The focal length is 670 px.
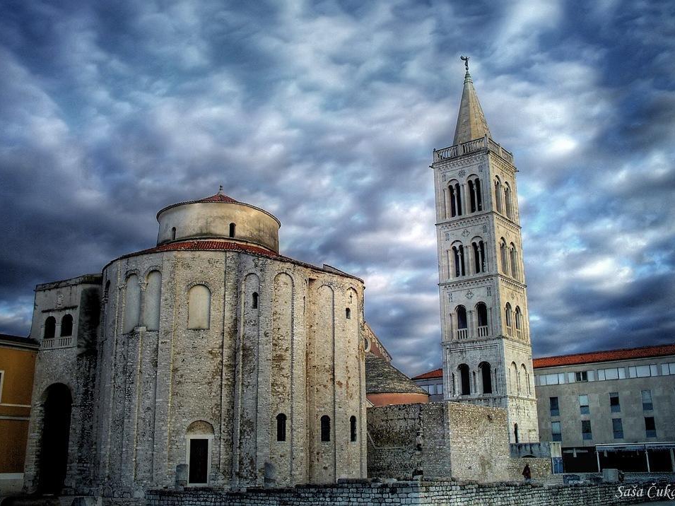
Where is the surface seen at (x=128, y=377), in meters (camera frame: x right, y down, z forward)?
(-9.30, 5.57, 30.11)

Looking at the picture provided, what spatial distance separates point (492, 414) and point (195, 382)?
59.8 ft

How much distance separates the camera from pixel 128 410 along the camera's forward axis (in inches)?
1166

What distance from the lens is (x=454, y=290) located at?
50.9 meters

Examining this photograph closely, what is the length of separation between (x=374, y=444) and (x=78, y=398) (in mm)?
15380

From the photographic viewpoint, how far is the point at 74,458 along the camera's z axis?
3245 cm

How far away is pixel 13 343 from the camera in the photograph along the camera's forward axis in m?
33.5

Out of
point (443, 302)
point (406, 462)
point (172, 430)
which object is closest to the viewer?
point (172, 430)

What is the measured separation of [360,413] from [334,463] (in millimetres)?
3241

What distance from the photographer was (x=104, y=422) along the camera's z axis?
3005cm

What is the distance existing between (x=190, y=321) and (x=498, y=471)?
65.0 ft

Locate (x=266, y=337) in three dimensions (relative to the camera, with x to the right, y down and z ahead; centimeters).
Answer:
(-324, 387, 3093)

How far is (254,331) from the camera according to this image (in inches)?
1222

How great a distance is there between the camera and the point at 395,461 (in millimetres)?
35395

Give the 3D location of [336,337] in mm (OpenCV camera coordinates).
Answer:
(-34, 4291, 34250)

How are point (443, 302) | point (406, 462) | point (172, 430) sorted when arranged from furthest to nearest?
1. point (443, 302)
2. point (406, 462)
3. point (172, 430)

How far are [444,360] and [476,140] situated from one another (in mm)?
17260

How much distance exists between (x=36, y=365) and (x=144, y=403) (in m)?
8.47

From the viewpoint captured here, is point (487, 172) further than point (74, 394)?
Yes

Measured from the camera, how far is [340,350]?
3416 centimetres

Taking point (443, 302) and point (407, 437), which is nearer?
point (407, 437)

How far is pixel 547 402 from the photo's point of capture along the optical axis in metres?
59.9

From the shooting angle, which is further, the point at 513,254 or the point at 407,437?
the point at 513,254
